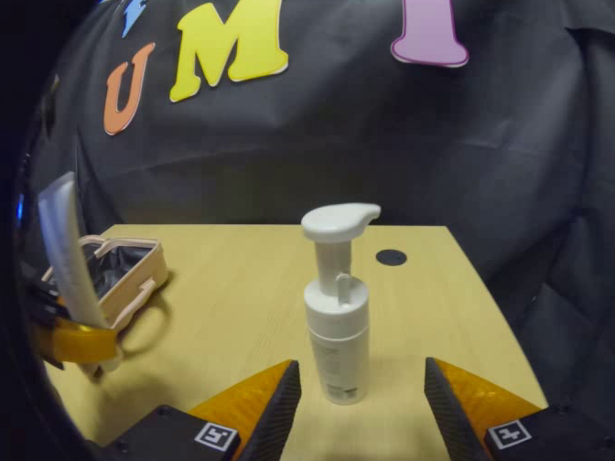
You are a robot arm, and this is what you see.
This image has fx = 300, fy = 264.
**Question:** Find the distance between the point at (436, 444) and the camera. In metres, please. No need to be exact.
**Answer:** 0.19 m

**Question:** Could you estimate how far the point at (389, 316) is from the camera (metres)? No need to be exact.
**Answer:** 0.38 m

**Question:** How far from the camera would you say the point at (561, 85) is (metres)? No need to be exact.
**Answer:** 0.44 m

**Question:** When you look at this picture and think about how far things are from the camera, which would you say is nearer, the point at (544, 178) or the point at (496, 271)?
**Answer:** the point at (544, 178)

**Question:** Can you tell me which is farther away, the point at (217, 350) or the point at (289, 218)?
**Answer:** the point at (289, 218)

